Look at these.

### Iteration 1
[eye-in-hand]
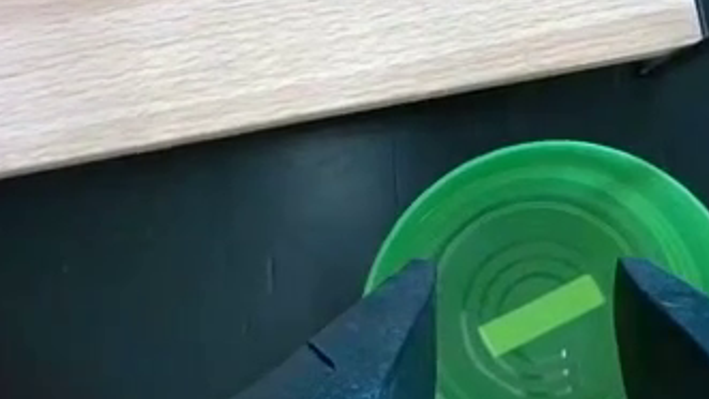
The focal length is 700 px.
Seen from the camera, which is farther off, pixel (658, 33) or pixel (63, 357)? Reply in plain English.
Between pixel (658, 33) and pixel (63, 357), the object deeper in the scene is pixel (63, 357).

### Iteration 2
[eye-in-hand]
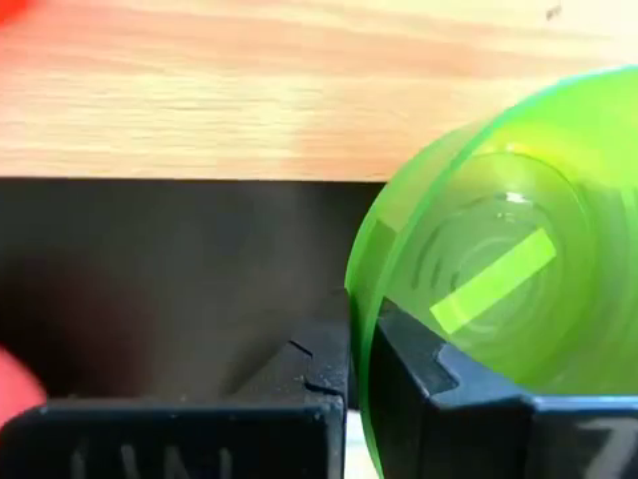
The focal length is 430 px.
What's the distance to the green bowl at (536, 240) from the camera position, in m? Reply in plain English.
The scene depth at the green bowl at (536, 240) is 0.143 m.
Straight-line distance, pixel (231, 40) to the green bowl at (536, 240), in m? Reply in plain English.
Pixel (231, 40) and the green bowl at (536, 240) sit about 0.132 m from each other.
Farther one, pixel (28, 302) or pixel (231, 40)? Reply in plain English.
Ranking pixel (28, 302) and pixel (231, 40) by depth, the farther comes out as pixel (28, 302).
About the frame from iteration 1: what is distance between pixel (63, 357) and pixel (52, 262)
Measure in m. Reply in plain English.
A string stretched from pixel (63, 357) to pixel (52, 262) would measure 0.033 m.

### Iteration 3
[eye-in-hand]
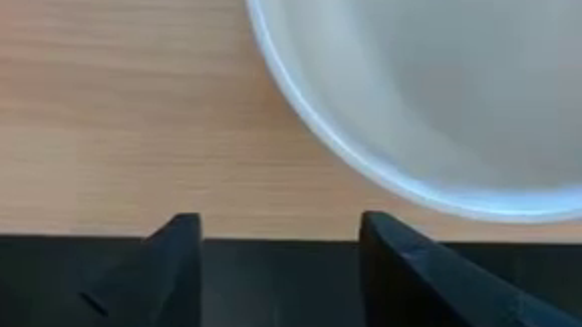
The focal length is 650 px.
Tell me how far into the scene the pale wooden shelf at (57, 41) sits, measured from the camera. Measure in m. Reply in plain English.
The pale wooden shelf at (57, 41) lies at roughly 0.230 m from the camera.

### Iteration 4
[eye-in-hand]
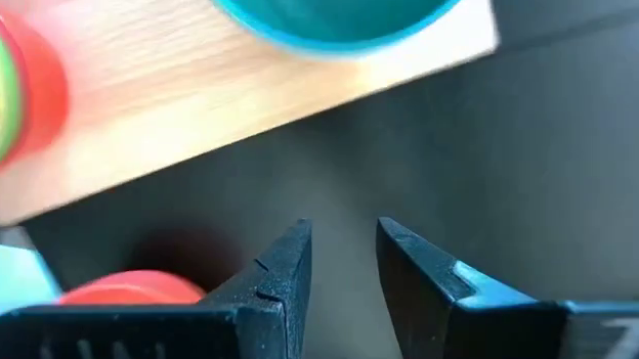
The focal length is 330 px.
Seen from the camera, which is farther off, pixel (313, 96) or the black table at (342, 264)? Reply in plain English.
Between pixel (313, 96) and the black table at (342, 264), the greater distance from the camera belongs to the black table at (342, 264).
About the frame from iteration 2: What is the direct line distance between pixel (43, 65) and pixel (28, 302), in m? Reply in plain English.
The vector from pixel (43, 65) to pixel (28, 302) has a length of 0.109 m.
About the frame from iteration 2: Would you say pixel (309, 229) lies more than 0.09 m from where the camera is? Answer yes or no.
Yes
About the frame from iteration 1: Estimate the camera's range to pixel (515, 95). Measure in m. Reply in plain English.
The image puts pixel (515, 95) at a depth of 0.243 m.
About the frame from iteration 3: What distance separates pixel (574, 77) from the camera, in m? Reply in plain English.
In camera coordinates, pixel (574, 77) has a depth of 0.227 m.
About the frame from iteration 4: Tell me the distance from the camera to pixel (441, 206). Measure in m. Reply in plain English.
Pixel (441, 206) has a depth from the camera of 0.306 m.
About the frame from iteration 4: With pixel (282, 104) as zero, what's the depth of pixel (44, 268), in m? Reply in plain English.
Compared with pixel (282, 104), pixel (44, 268) is farther from the lens by 0.062 m.
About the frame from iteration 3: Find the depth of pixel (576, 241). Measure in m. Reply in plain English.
Pixel (576, 241) is at a depth of 0.253 m.
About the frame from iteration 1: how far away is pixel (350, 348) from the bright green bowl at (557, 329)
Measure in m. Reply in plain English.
The Euclidean distance from the bright green bowl at (557, 329) to pixel (350, 348) measures 0.177 m.
